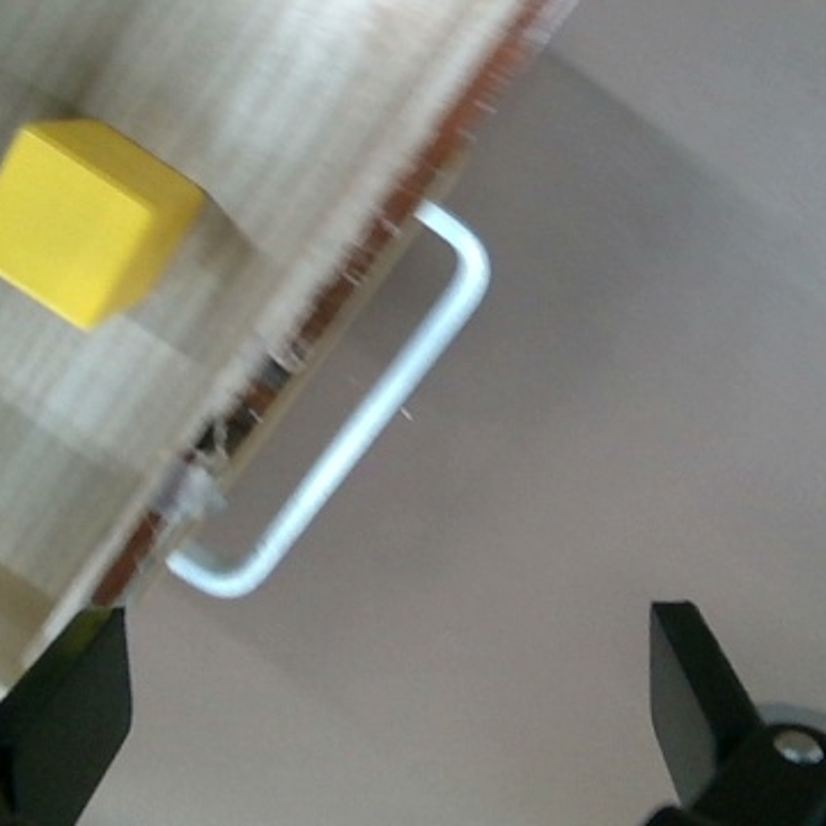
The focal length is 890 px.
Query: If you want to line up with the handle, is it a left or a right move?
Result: left
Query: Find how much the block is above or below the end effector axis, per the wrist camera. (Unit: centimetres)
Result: 6.8 up
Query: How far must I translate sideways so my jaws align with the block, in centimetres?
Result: 10.4 to the left
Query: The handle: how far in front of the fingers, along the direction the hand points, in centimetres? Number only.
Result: 15.6
